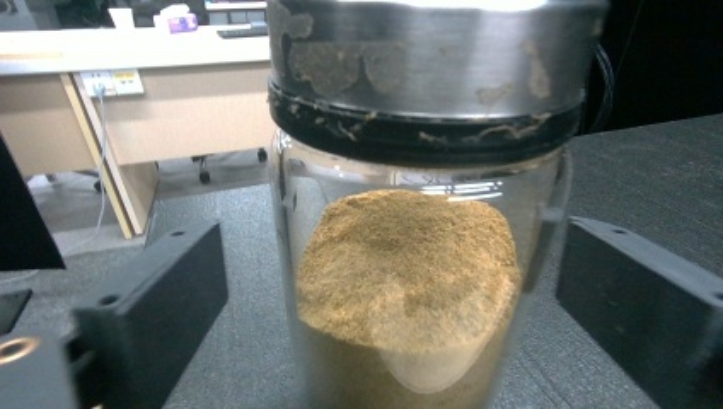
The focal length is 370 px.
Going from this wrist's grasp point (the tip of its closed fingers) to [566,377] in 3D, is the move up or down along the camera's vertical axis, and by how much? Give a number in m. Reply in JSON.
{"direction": "down", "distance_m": 0.070}

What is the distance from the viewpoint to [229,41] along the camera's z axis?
1.489 metres

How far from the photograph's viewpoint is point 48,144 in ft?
4.606

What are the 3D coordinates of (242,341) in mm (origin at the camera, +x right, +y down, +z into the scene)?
(-60, 69, 186)

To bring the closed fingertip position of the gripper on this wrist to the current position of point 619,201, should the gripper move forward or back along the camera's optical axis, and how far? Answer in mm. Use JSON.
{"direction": "forward", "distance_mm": 174}

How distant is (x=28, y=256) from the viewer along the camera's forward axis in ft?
3.700

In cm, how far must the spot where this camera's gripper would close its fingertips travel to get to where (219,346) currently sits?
12.5

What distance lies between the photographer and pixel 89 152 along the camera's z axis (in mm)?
1461

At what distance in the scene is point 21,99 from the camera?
4.294ft

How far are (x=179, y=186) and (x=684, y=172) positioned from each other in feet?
6.958

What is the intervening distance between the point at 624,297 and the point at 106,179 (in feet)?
5.982

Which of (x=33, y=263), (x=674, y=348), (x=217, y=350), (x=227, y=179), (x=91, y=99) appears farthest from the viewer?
(x=227, y=179)

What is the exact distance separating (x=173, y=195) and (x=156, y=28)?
0.803 m

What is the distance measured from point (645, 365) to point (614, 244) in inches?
1.08

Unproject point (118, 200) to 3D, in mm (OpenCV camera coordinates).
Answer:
(-1042, -21, 1580)

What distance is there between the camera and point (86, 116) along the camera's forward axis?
54.61 inches

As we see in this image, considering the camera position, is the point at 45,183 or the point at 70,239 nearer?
the point at 70,239

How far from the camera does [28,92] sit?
1.303 m

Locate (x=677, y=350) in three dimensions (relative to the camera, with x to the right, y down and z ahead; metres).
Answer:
(0.065, 0.030, 0.076)

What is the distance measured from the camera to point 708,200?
0.286m

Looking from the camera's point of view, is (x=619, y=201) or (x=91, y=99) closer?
(x=619, y=201)

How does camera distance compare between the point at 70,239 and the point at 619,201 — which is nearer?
the point at 619,201

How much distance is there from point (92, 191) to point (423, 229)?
2.418 meters

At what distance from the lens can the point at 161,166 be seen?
2.222 metres

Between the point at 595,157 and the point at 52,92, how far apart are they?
1.691 m

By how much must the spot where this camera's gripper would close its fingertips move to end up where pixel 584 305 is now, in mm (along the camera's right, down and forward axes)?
(52, 21, -11)

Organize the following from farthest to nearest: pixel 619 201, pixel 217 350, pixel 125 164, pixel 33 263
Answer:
pixel 125 164
pixel 33 263
pixel 619 201
pixel 217 350
